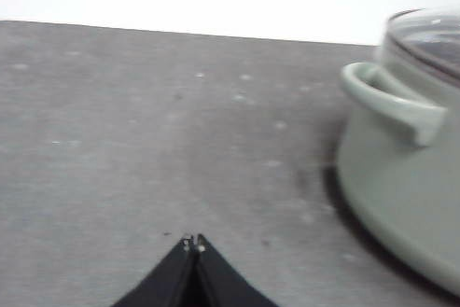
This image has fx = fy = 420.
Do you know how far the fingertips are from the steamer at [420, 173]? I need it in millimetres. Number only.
179
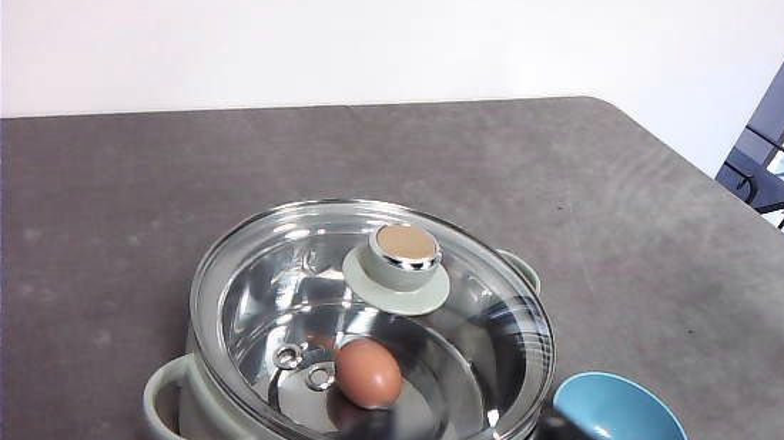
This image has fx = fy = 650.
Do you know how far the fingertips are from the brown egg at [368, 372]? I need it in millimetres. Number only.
337
